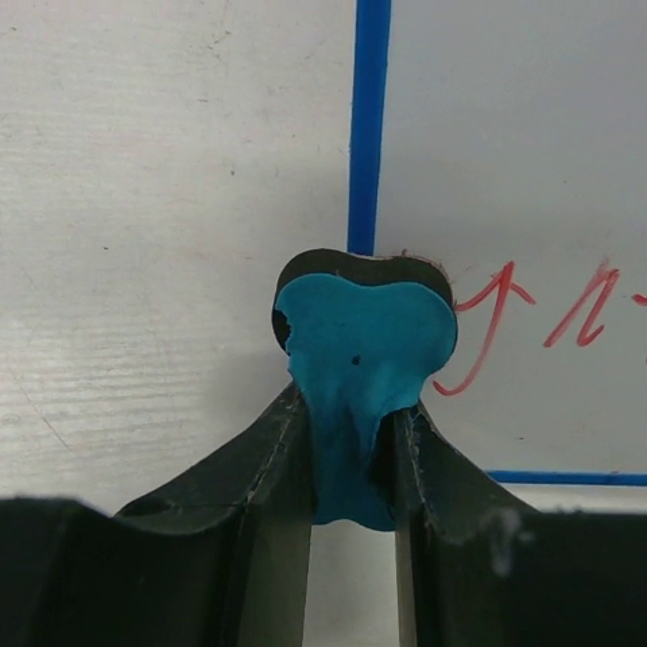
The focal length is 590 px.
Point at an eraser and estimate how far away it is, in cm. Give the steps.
Pixel: (361, 337)
Edge pixels: (348, 517), (370, 260)
Apparent span = √((370 - 348)² + (517 - 260)²) = 258 px
True span ≈ 5.4 cm
Distance = focal length · true span / apparent span = 590 · 5.4 / 258 = 12.3 cm
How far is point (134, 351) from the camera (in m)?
0.17
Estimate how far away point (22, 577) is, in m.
0.03
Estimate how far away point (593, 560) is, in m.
0.03
